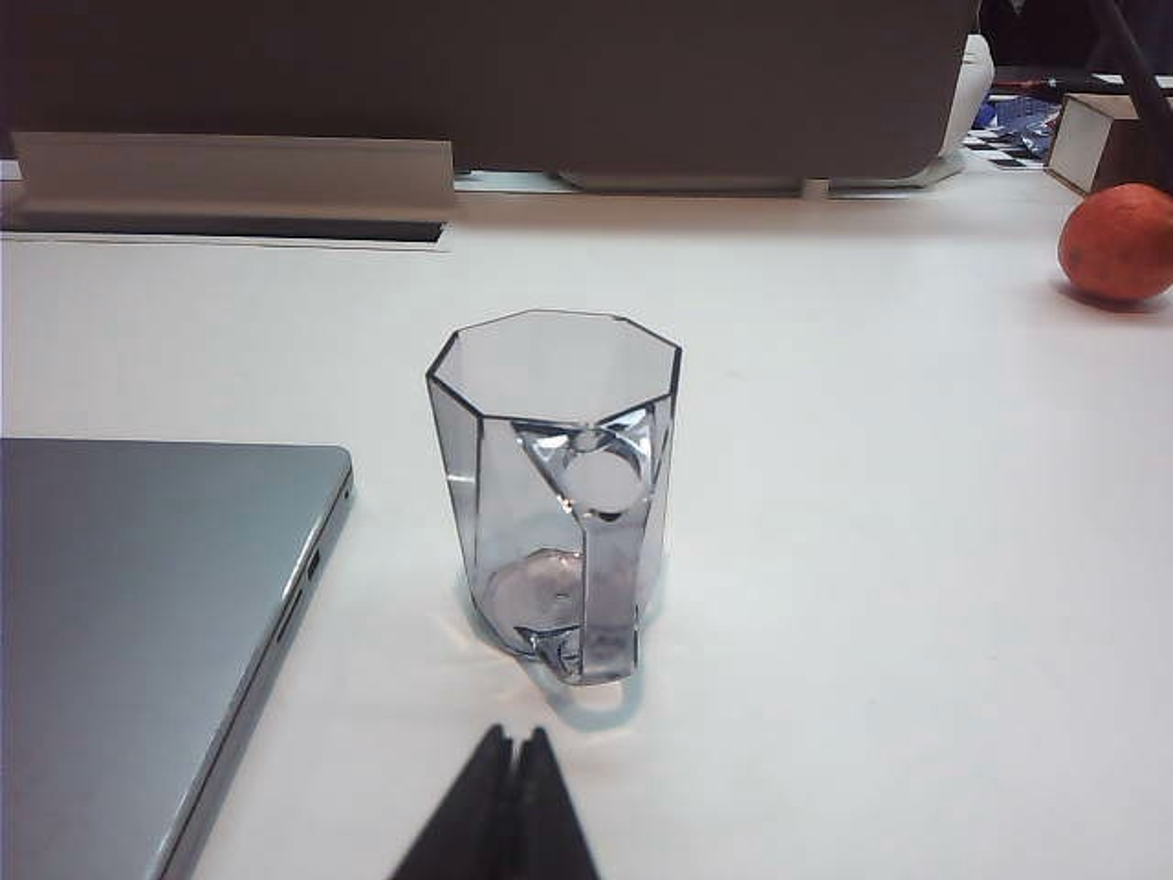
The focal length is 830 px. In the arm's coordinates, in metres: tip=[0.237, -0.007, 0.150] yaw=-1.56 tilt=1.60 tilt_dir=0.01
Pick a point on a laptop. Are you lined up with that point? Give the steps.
Laptop: pixel (138, 607)
Going straight down, the gripper lands: below the image
Error right in the image ≈ -0.145 m
Error up in the image ≈ 0.150 m
Image right, in the arm's axes = (cos(yaw), sin(yaw)) = (cos(-1.56), sin(-1.56)) = (0.011, -1.000)
Image up, in the arm's axes = (-sin(yaw), cos(yaw)) = (1.000, 0.011)
Move = error right × image right + error up × image up = -0.145 × (0.011, -1.000) + 0.150 × (1.000, 0.011) = (0.148, 0.147) m
Goal = tip + move = (0.237, -0.007) + (0.148, 0.147) = (0.385, 0.140) m
Length of the move = √(0.148² + 0.147²) = 0.209 m
Lined up (within 0.02 m)? 0.209 ≥ 0.02, so no
